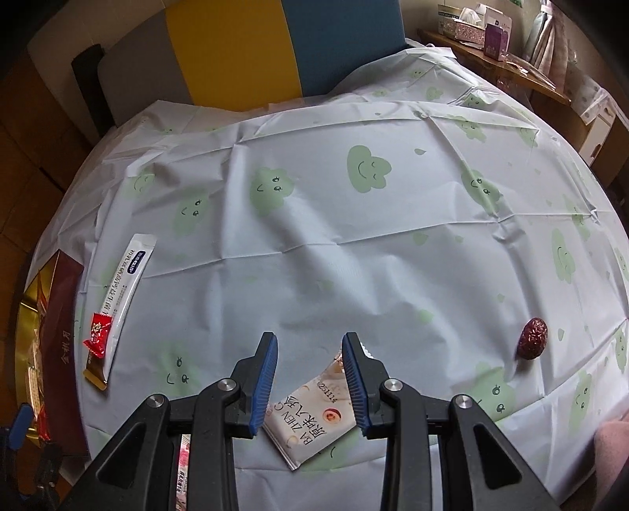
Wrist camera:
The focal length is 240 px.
The 3D distance between point 309,440 and the white packet at 314,416 comes to 1.7 cm.
The 3D distance between point 351,172 and point 234,430 comes to 22.7 cm.
The 3D distance between point 361,451 and point 280,228 comes to 18.4 cm.
